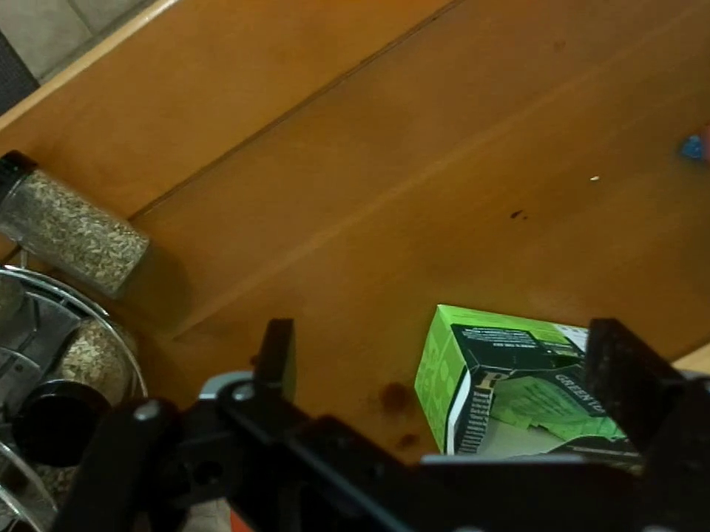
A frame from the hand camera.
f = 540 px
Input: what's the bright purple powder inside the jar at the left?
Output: it's not purple, it's greenish-tan dried flakes
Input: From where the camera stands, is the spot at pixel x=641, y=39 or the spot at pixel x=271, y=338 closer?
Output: the spot at pixel x=271, y=338
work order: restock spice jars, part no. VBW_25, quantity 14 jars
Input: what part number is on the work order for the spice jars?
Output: VBW_25
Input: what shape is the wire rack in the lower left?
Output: round
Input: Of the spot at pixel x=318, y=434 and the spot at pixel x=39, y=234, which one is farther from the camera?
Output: the spot at pixel x=39, y=234
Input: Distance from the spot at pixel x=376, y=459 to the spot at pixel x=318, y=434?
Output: approx. 0.011 metres
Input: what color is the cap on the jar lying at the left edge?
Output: black
